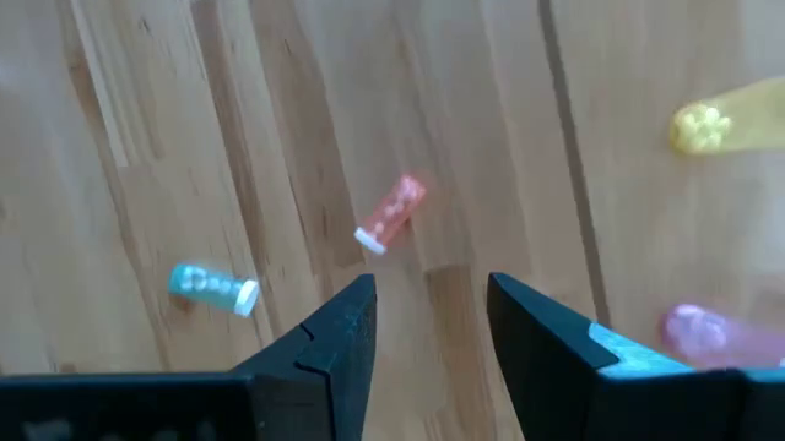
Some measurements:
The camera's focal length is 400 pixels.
### In end-effector terms, how much left/right and up/down until the tool tip points at the pink bottle seen at 718,342? Reply in plain English.
The offset is 26.4 cm right and 16.3 cm down.

### Which way, and how far, should the hand shift sideways to be centered on the yellow bottle seen at 734,121? Reply in plain English.
Roughly 26.0 cm right.

### Left or right of the claw is the white cap seen at 249,289? Reply in plain English.
Easy: left.

### If the end effector travels 30 cm straight along where it's pointed, does it stop short of the pink bottle seen at 718,342? Write 1 for yes and 0 for no.
0

